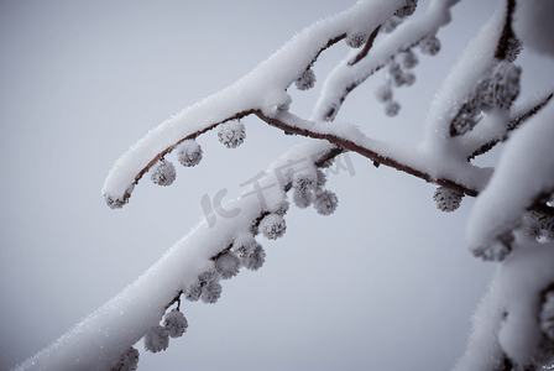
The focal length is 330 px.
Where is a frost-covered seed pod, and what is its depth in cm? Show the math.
Pixel: (503, 84)
Endpoints: (498, 105), (510, 62)
Size in the image = √((510 - 498)² + (105 - 62)²) = 45 px
True size ≈ 1.6 cm
Depth = focal length × true size / size in the image = 330 × 1.6 / 45 = 11.7 cm
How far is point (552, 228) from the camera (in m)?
0.148
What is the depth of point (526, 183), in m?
0.104
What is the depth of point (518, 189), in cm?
10.4
